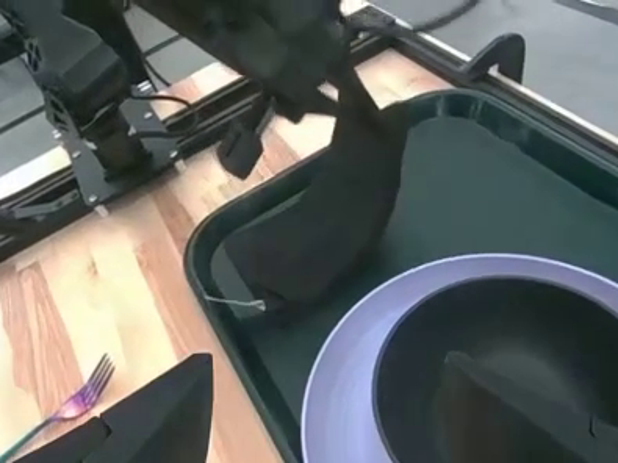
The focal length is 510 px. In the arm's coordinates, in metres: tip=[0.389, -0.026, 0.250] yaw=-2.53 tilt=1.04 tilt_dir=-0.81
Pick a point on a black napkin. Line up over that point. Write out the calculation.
Black napkin: at (315, 221)
Going straight down, the gripper lands: below the image
Error right in the image ≈ -0.040 m
Error up in the image ≈ 0.299 m
Image right, in the arm's axes = (cos(yaw), sin(yaw)) = (cos(-2.53), sin(-2.53)) = (-0.819, -0.574)
Image up, in the arm's axes = (-sin(yaw), cos(yaw)) = (0.574, -0.819)
Move = error right × image right + error up × image up = -0.040 × (-0.819, -0.574) + 0.299 × (0.574, -0.819) = (0.204, -0.222) m
Goal = tip + move = (0.389, -0.026) + (0.204, -0.222) = (0.593, -0.248) m
Length of the move = √(0.204² + (-0.222)²) = 0.301 m
Lined up already (within 0.02 m)? 0.301 ≥ 0.02, so no
